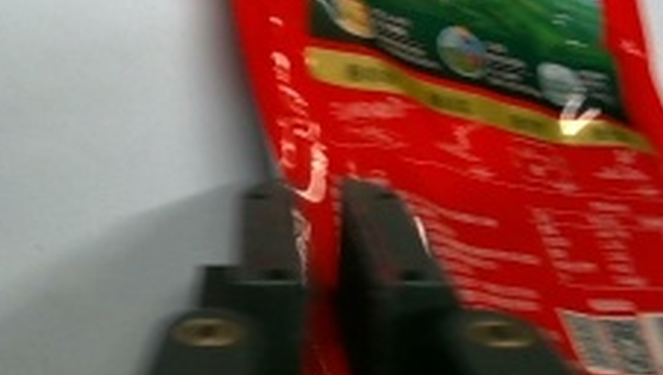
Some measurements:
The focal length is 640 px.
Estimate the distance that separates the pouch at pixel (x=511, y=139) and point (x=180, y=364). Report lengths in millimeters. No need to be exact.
Around 121 millimetres, point to point.
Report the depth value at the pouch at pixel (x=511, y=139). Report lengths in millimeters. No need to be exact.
About 163 millimetres from the camera.
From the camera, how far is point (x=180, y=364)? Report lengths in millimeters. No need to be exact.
62 millimetres or so.
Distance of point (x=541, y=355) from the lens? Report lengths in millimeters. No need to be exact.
Maybe 70 millimetres.
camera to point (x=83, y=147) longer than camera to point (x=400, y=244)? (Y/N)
Y
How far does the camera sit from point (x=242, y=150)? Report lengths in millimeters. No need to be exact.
Depth: 118 millimetres.
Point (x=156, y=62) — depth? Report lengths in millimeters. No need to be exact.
The depth is 121 millimetres.
